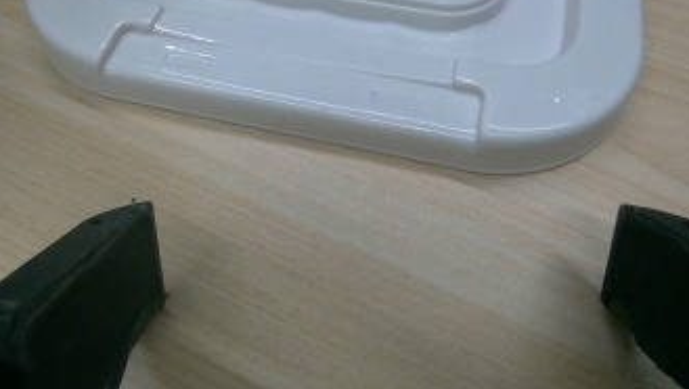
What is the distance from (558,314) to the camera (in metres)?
0.096

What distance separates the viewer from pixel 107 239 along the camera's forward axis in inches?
2.73

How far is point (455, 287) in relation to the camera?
3.88 inches

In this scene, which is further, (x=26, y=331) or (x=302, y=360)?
(x=302, y=360)

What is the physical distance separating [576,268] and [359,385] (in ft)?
0.176

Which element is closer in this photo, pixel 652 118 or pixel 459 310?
pixel 459 310

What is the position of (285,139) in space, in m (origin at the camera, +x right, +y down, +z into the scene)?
(-0.015, -0.014, 0.115)

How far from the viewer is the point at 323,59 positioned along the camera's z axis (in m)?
0.117

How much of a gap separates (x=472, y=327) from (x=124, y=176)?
0.088 metres

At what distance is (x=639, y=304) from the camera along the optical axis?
0.250 feet

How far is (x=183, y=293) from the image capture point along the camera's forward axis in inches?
3.86

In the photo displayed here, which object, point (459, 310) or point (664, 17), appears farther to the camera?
point (664, 17)

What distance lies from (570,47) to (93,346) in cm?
12.0

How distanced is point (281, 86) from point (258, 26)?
0.024 metres

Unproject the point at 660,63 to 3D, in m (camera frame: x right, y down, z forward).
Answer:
(0.088, -0.037, 0.127)

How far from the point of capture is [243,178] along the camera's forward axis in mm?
110

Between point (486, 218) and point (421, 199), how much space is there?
0.015m

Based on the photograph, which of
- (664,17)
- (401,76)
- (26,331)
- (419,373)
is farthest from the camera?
(664,17)

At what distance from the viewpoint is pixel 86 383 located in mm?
63

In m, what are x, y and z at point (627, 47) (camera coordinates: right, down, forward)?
(0.071, -0.037, 0.114)

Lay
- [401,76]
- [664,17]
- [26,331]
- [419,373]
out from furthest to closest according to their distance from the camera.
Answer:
1. [664,17]
2. [401,76]
3. [419,373]
4. [26,331]

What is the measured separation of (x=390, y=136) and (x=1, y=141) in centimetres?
10.0

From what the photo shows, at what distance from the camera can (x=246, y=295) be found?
9.8 centimetres
